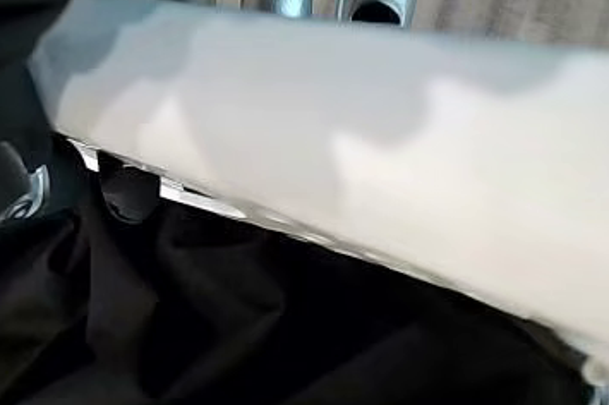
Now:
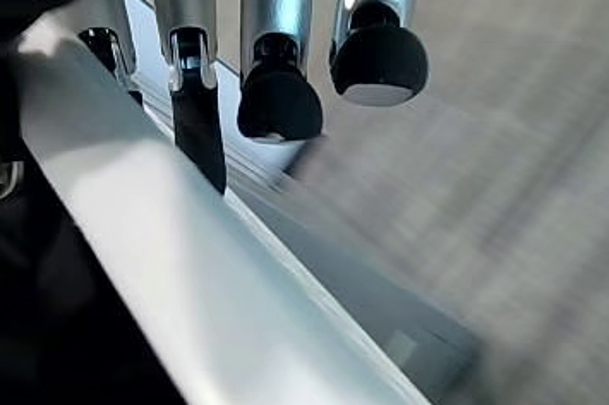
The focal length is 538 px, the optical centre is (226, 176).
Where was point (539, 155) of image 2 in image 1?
hidden
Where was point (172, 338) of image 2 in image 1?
moved
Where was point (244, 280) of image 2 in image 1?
moved
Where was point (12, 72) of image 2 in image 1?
on the gripper
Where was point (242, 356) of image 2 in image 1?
moved
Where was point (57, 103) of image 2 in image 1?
moved
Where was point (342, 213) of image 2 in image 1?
hidden
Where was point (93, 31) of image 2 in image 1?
on the gripper
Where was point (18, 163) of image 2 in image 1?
on the gripper
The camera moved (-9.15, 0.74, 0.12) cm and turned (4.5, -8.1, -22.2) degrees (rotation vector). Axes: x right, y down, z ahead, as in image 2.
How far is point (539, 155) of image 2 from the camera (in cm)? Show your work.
In image 1: hidden, so can't triangulate
Depth ≈ 82.2 cm
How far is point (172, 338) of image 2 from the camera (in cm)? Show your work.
In image 1: it moved, so can't triangulate
Depth ≈ 7.8 cm
